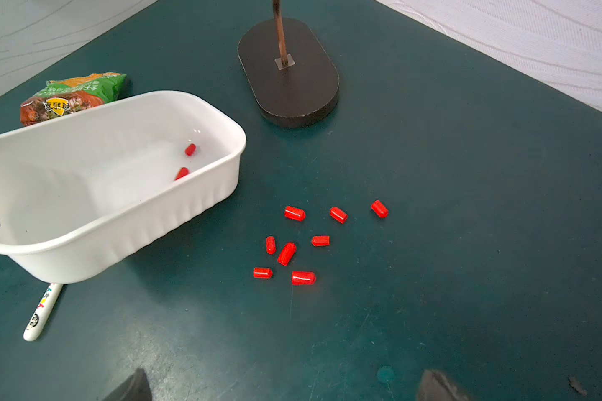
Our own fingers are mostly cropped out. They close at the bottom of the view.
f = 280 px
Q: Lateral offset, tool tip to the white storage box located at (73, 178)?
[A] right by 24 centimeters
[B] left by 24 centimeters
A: [B] left by 24 centimeters
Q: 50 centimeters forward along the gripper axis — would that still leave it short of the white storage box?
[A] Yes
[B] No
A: [B] No
